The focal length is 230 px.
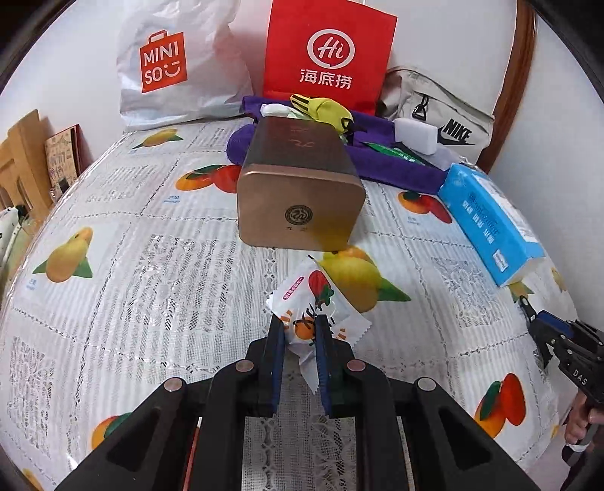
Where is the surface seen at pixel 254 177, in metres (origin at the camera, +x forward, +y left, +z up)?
(0.127, 0.026, 0.049)

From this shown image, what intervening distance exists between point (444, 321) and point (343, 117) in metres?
0.249

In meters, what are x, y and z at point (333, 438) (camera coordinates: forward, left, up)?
(0.096, -0.018, -0.093)

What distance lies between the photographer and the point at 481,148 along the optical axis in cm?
40.2

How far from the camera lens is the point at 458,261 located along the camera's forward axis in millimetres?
198

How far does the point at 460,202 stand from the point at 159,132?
460 mm

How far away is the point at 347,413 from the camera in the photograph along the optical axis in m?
0.062

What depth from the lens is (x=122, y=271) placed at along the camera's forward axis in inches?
5.31

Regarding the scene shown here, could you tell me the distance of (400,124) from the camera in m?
0.332

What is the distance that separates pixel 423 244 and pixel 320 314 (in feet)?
0.479

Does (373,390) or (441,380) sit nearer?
(373,390)

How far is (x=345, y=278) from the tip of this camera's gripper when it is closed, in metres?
0.053

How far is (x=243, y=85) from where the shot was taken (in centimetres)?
31.6

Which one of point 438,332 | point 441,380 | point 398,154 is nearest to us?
point 441,380

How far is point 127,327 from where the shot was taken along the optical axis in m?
0.112

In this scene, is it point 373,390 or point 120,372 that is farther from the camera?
point 120,372

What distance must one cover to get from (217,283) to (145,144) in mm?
289

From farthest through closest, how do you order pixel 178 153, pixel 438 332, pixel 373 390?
pixel 178 153 > pixel 438 332 > pixel 373 390

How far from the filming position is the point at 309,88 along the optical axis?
0.342 metres

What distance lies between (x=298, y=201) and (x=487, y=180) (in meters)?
0.287

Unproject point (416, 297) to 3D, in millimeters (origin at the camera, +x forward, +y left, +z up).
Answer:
(161, -91, -27)

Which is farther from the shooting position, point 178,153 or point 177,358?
point 178,153

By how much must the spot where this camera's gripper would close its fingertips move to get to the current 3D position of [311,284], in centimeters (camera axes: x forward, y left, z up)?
(-0.2, -0.7, 2.3)

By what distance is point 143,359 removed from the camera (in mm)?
103

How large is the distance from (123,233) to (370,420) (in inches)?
8.26

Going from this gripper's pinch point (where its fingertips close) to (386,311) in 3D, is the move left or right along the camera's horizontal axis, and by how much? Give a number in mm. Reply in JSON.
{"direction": "right", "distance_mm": 61}

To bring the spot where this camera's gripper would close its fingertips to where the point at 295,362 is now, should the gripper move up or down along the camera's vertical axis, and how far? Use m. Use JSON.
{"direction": "down", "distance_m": 0.020}
